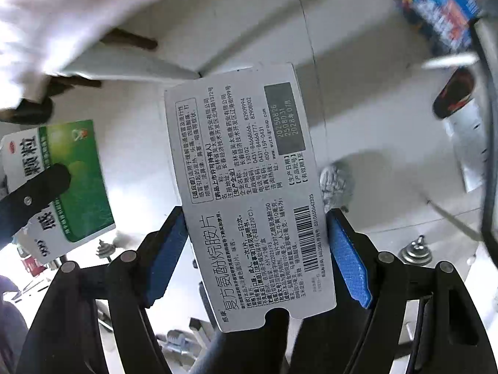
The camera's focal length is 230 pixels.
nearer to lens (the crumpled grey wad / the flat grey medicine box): The flat grey medicine box.
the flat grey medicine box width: 0.074 meters.
